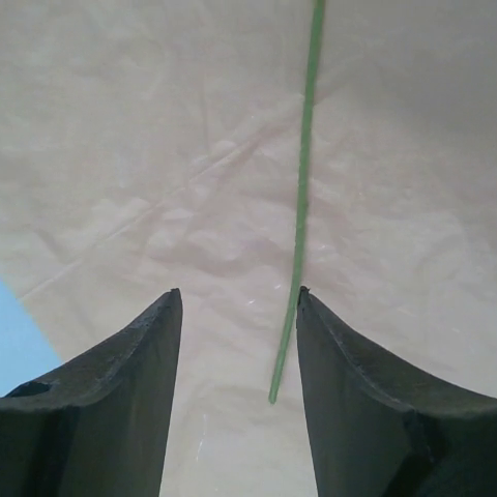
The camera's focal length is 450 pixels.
For the fingers to line up with the sheet located at (x=103, y=111), the hand should shift 4 in to the left.
Moving straight along its axis, the tool tip reaches the level of the sheet located at (x=103, y=111) after 7 in.
